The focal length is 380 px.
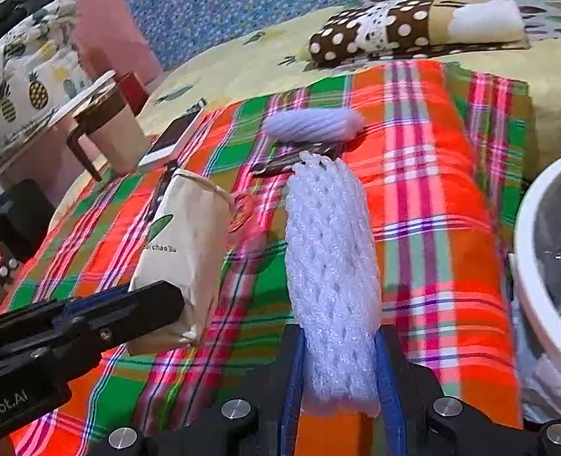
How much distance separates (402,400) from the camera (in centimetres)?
7.7

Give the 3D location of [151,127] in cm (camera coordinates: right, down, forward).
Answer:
(-38.1, -29.2, 102.0)

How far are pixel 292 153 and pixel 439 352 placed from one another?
24.5 cm

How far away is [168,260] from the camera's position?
6.49 inches

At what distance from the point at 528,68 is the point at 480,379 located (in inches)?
23.10

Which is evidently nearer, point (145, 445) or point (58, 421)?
point (145, 445)

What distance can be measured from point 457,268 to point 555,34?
2.516 ft

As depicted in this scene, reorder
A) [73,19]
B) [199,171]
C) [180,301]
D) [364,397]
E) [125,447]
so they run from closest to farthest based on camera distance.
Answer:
[125,447], [364,397], [180,301], [199,171], [73,19]

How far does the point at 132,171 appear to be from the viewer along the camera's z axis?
21.65 inches

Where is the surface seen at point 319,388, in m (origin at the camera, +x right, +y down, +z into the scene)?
(0.011, 0.049, 0.106)

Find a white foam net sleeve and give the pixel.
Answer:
(332,267)

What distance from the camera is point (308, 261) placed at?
0.132 meters

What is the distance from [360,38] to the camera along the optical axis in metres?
0.719

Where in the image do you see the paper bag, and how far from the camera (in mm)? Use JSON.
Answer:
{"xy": [185, 255], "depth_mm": 169}

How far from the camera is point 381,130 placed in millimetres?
334

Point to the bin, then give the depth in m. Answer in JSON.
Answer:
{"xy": [532, 230], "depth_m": 0.197}

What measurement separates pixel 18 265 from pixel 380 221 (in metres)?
1.354

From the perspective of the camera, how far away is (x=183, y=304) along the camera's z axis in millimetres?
158

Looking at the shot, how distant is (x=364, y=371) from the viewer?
0.105 metres

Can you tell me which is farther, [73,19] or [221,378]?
[73,19]
